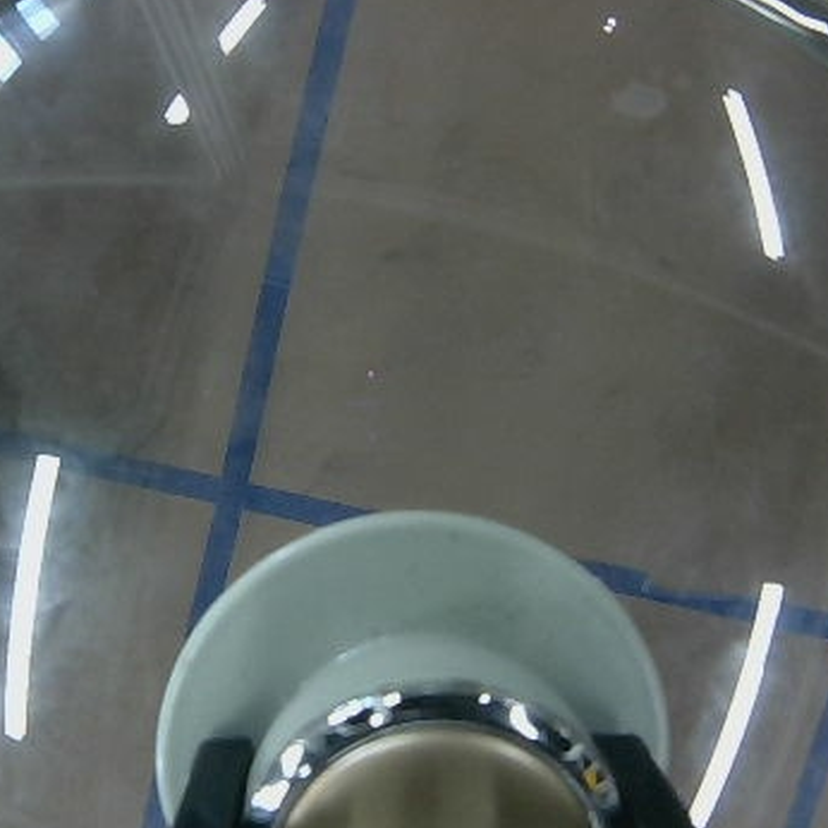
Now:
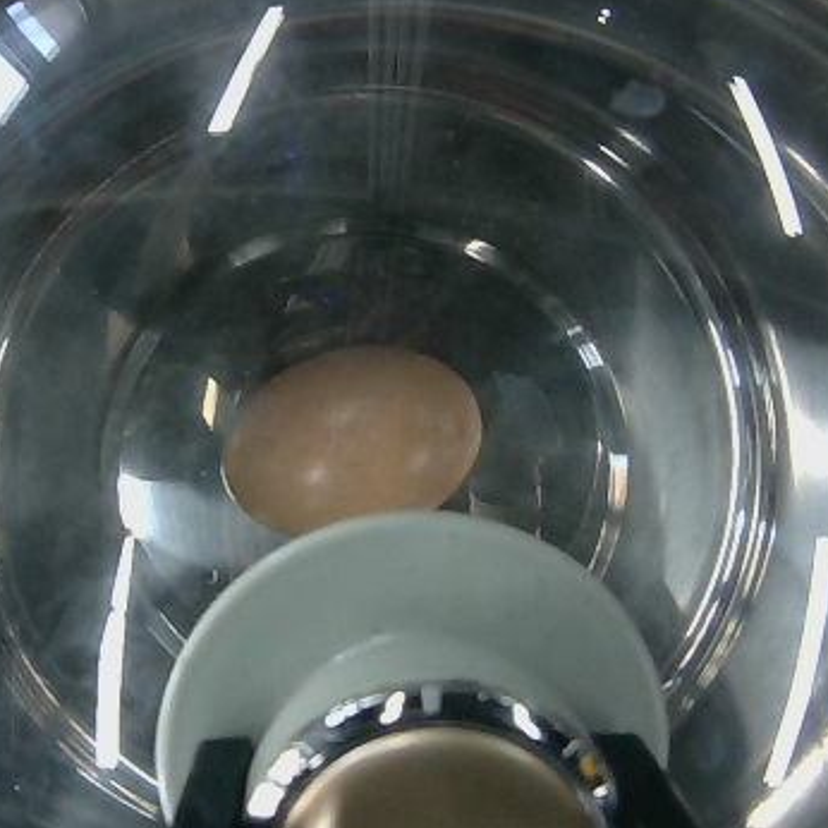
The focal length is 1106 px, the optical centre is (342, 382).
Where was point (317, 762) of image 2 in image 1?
moved
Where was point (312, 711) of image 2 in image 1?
moved
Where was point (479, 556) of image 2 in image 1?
moved
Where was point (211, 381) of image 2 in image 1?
out of view
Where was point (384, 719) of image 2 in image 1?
moved
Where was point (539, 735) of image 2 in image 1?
moved
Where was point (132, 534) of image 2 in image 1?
out of view
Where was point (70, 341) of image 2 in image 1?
out of view
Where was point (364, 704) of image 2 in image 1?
moved
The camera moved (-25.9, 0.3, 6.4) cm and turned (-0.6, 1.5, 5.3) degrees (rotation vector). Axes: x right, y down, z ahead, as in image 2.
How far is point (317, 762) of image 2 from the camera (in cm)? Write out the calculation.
In image 1: it moved, so can't triangulate
Depth by eye ≈ 12.5 cm
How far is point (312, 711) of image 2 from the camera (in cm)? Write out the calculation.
In image 1: it moved, so can't triangulate
Depth by eye ≈ 13.3 cm
